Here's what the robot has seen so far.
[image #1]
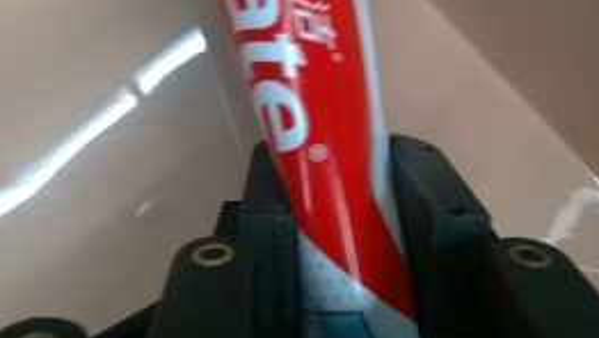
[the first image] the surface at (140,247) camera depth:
118 mm
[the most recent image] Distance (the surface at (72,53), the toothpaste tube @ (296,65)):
74 mm
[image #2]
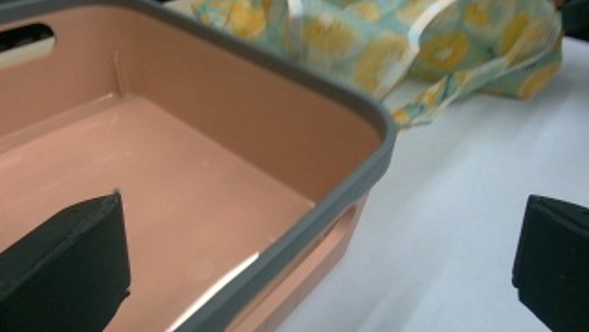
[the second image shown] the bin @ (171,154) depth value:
294 mm
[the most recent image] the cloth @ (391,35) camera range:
291 mm
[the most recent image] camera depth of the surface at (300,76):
229 mm
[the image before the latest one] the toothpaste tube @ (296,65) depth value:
75 mm
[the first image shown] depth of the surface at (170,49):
124 mm
